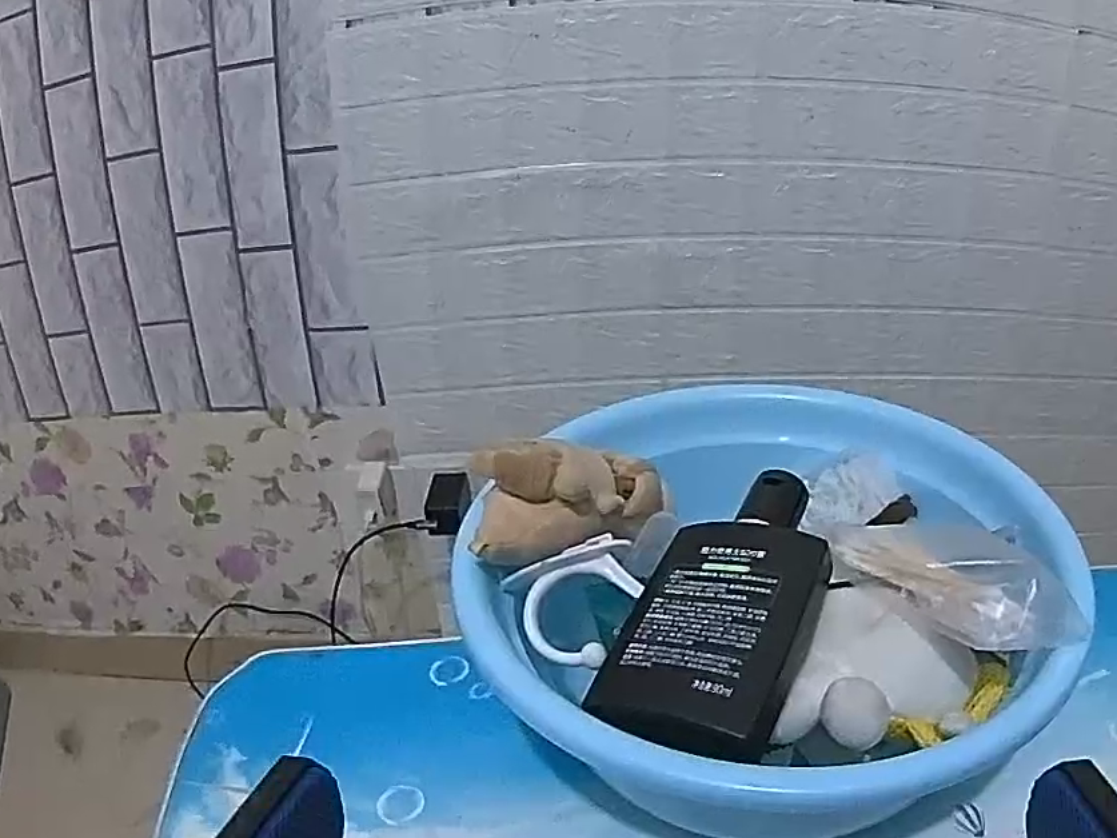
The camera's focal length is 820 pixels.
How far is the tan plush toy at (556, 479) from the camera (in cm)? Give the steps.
Actual span ≈ 4.2 cm
Opposite edges: (546, 439), (574, 545)
Apparent span = √((574 - 546)² + (545 - 439)²) = 110 px
Depth = focal length × actual span / apparent span = 820 × 4.2 / 110 = 31.3 cm
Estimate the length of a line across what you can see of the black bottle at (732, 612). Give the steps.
Actual span ≈ 6.0 cm
Opposite edges: (649, 579), (808, 642)
Apparent span = √((808 - 649)² + (642 - 579)²) = 171 px
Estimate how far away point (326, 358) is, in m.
0.791
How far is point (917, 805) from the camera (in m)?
0.323
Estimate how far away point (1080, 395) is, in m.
0.858
